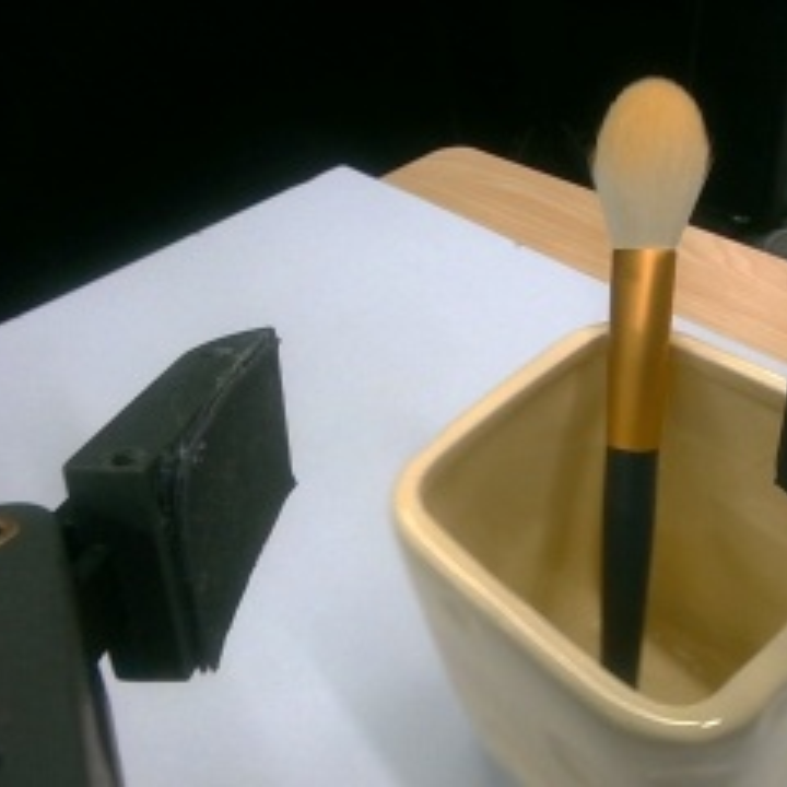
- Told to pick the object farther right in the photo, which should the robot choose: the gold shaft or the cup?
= the cup
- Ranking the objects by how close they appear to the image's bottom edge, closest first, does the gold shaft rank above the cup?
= no
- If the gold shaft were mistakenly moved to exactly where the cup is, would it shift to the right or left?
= right
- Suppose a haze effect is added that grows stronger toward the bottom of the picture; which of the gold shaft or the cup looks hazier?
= the cup
